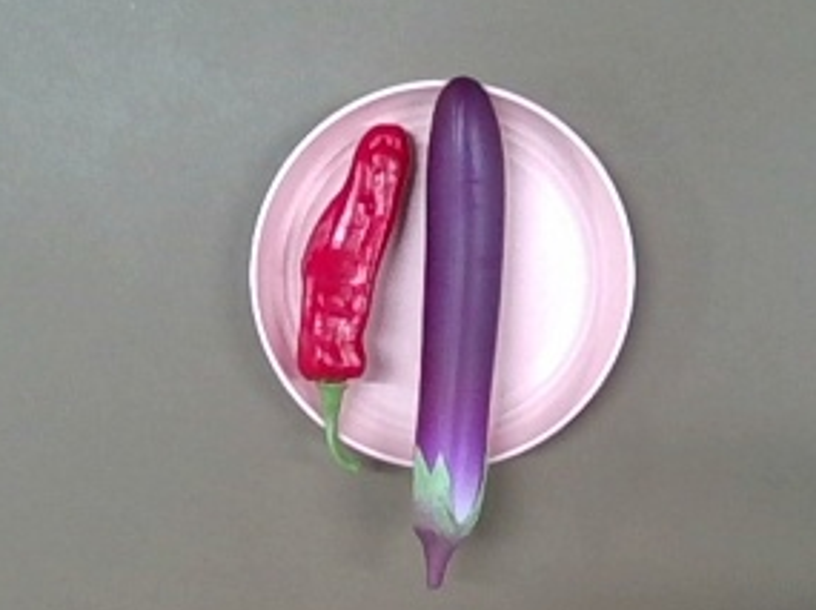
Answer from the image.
**If the arm picks up objects in order from the left of the image to the right, which does it grab first, the long purple eggplant or the red chili pepper located at (339,264)?**
The red chili pepper.

**If the robot must leave behind whichever item appears nearer the bottom of the photo, which of the long purple eggplant or the red chili pepper located at (339,264) does it take?**
The long purple eggplant.

**Hauling the long purple eggplant over to the red chili pepper located at (339,264), which side of the long purple eggplant is the trailing side, left or right?**
Right.

